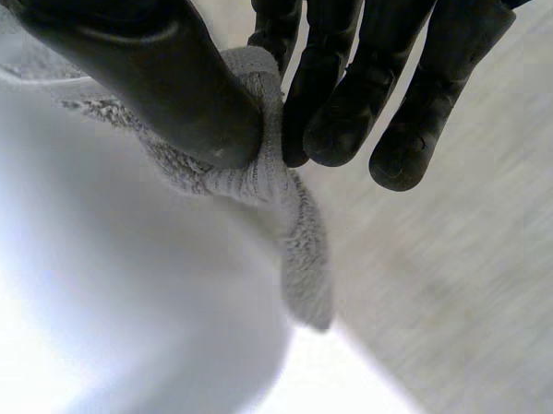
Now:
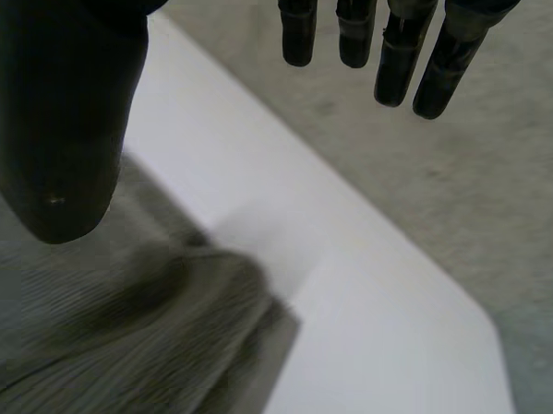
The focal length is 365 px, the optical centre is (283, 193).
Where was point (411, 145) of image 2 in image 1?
[398, 286]
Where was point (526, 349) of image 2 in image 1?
out of view
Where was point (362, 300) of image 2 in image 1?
out of view
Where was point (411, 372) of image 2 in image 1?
out of view
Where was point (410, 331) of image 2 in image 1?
out of view
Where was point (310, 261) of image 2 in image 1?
out of view
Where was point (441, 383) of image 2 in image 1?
out of view
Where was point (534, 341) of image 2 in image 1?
out of view
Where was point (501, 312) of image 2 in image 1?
out of view
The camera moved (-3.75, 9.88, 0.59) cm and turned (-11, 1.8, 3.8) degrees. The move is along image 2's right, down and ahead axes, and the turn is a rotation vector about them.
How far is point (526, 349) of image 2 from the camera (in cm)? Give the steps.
Same point in image 1: out of view, so can't triangulate
Estimated depth: about 59.1 cm
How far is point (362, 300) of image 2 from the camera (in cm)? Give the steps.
Same point in image 1: out of view, so can't triangulate
Estimated depth: about 43.4 cm
